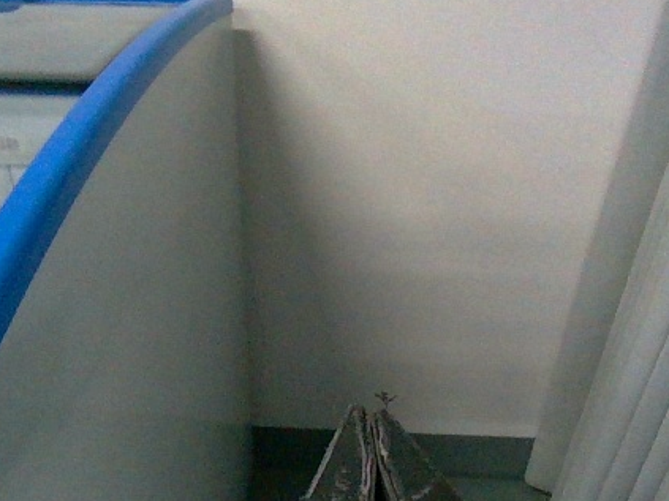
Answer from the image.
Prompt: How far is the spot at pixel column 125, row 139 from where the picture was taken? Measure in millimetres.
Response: 446

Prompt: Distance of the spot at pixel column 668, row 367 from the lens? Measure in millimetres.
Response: 668

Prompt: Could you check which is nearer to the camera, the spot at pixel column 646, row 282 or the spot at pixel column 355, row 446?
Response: spot at pixel column 355, row 446

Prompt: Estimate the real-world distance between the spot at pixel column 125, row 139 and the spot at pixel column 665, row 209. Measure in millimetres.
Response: 556

